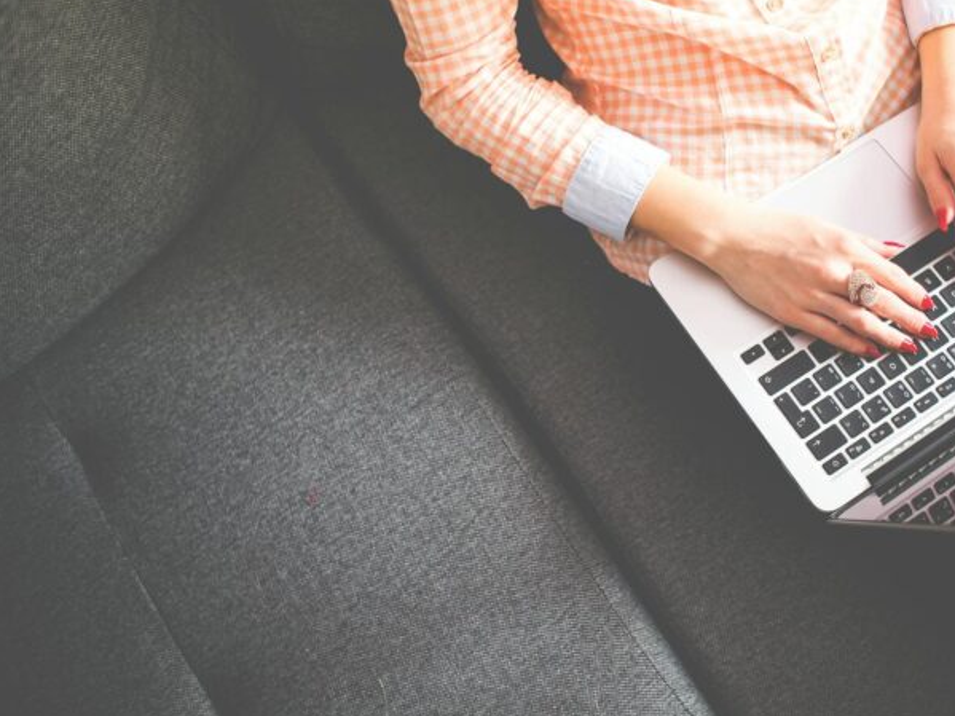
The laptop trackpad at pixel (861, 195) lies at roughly 720 mm from the camera.
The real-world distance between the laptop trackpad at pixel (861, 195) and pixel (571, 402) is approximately 267 mm.
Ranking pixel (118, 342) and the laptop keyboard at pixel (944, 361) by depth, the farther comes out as pixel (118, 342).
